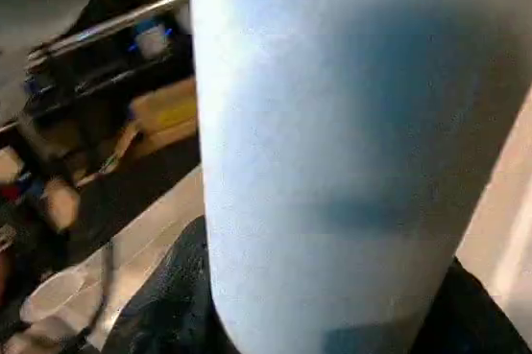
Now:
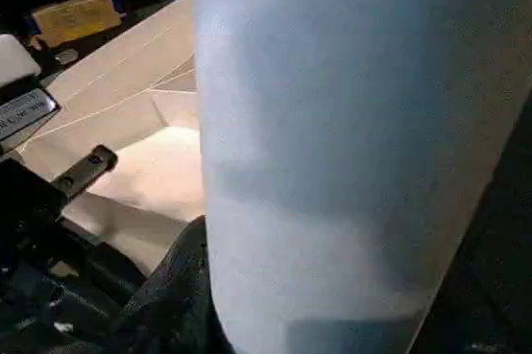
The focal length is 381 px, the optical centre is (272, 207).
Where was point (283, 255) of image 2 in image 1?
moved
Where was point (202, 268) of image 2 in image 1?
on the gripper
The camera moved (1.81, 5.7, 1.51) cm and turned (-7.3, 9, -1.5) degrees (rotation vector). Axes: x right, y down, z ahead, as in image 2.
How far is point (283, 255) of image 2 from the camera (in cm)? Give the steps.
In image 1: it moved, so can't triangulate
Depth by eye ≈ 5.3 cm
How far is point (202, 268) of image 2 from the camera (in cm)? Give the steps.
In image 1: it moves with the camera, so can't triangulate
Depth by eye ≈ 7.4 cm
